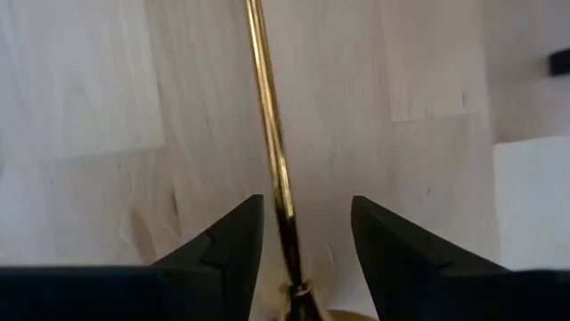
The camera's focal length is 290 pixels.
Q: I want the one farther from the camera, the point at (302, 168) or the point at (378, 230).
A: the point at (302, 168)
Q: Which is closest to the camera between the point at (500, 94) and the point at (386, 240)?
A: the point at (386, 240)
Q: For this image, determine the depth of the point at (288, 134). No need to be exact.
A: 12 centimetres
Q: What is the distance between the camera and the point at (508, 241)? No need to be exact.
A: 14 centimetres
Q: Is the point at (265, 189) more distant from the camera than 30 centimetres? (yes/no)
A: no
